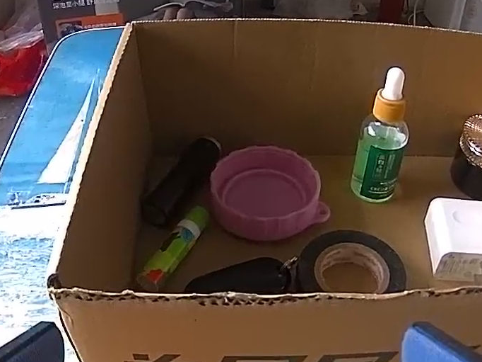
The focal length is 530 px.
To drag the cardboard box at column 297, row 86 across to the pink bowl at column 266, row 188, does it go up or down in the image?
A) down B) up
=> A
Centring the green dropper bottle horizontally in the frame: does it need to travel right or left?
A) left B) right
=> A
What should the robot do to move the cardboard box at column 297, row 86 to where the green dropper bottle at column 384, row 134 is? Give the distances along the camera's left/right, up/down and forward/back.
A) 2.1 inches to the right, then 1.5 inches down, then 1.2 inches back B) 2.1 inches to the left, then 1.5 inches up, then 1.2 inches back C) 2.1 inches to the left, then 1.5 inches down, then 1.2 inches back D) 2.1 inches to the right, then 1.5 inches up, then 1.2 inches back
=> A
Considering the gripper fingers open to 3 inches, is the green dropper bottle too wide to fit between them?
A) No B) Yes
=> A
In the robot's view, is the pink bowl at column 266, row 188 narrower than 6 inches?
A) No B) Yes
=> B
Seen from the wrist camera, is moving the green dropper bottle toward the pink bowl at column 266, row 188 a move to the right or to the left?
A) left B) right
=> A
